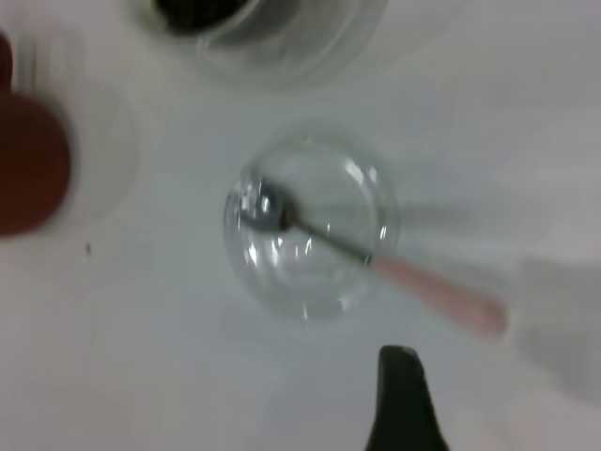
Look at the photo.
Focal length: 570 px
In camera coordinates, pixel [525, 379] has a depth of 0.24 m.
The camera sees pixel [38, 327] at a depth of 0.39 m.
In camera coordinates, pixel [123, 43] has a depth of 0.34 m.
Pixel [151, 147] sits 0.33 m from the camera.
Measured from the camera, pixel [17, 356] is 0.40 m away.
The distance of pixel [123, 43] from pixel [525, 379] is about 0.28 m.
